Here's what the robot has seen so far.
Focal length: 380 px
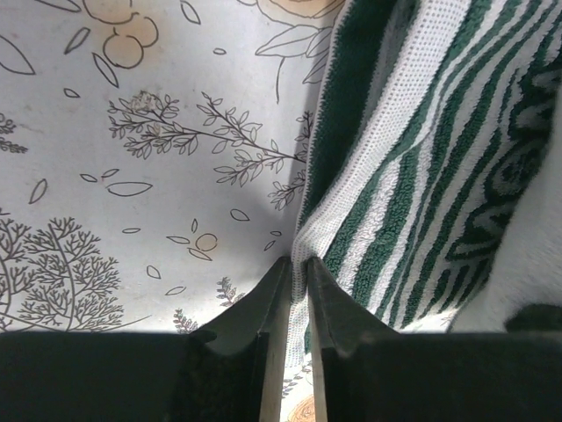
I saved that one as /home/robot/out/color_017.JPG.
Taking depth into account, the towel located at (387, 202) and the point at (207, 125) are 78 mm apart.
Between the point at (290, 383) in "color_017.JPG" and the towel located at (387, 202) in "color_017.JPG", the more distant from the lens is the point at (290, 383) in "color_017.JPG".
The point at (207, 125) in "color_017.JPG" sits 107 mm from the camera.
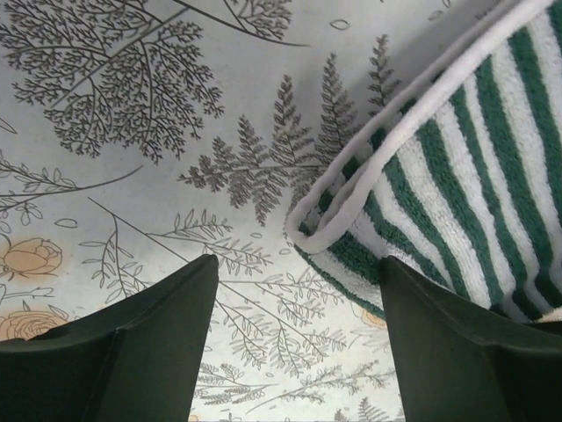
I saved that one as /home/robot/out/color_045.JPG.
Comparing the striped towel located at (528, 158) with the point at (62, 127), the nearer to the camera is the point at (62, 127).
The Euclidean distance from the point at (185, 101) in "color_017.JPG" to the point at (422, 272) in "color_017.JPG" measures 144 mm.
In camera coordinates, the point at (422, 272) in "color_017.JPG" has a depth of 189 mm.
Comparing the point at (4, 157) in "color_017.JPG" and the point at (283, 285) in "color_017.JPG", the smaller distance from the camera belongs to the point at (4, 157) in "color_017.JPG".
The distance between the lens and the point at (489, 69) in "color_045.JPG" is 128 mm.
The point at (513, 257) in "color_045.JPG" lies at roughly 177 mm from the camera.
